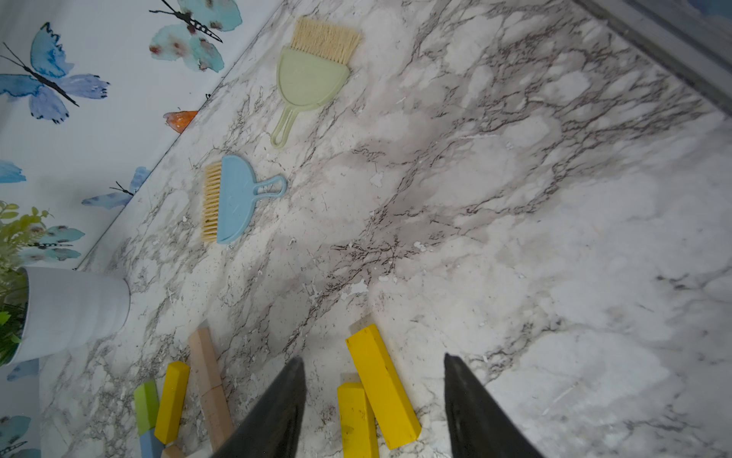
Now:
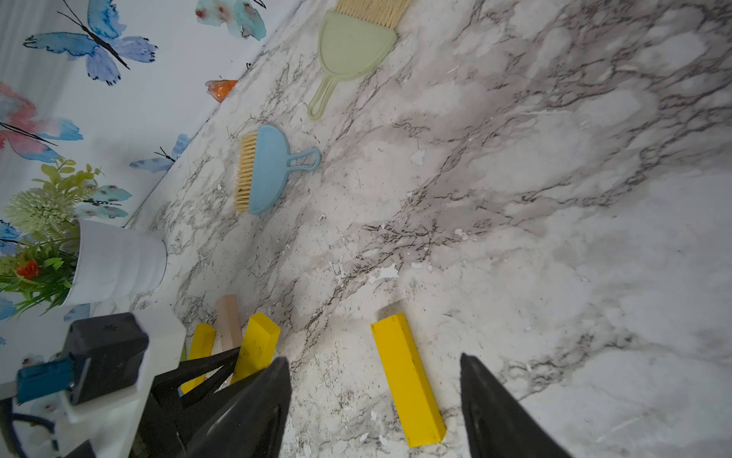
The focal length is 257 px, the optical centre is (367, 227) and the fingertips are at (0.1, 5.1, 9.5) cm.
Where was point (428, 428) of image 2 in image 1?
[405, 428]
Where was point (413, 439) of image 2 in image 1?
[392, 442]
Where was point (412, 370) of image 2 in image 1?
[387, 376]
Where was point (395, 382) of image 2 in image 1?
[372, 390]
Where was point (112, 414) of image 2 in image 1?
out of view
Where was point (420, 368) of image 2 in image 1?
[393, 373]
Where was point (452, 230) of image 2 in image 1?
[411, 243]
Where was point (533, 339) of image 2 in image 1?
[486, 332]
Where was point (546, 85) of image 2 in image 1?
[477, 113]
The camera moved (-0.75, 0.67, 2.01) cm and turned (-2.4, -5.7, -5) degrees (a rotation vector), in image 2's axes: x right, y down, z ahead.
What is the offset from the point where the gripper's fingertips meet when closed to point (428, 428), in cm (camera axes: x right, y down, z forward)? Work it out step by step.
Same point in image 1: (405, 428)
Lens distortion: small
With the camera's turn undone = (405, 428) rotated by (2.4, 5.7, 5) degrees = (413, 418)
Shift in x = 413 - 428 = -15 px
Pixels from centre = 413 - 367 = 46 px
Depth = (focal length * move right - pixels from centre * move ahead) / shift = (257 * (-0.75) - 46 * 2.01) / (-15) = (-192.75 - 92.46) / (-15) = -285.21 / (-15) = 19.0 cm
Right of the camera: about 4.5 cm
Down from the camera: about 13.9 cm
From the fingertips = (right, down, depth) - fingertips = (4.5, 13.9, 19.0) - (0.1, 5.1, 9.5) = (4.4, 8.8, 9.5) cm
Would closing now pinch that exact spot? no
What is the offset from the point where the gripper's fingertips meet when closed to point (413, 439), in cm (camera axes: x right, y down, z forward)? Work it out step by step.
Same point in image 1: (392, 442)
Lens distortion: small, but non-square pixels can throw off triangulation
Depth by eye: about 20.1 cm
Right of the camera: about 3.6 cm
Down from the camera: about 15.6 cm
From the fingertips = (right, down, depth) - fingertips = (3.6, 15.6, 20.1) - (0.1, 5.1, 9.5) = (3.5, 10.5, 10.6) cm
Would closing now pinch that exact spot? no
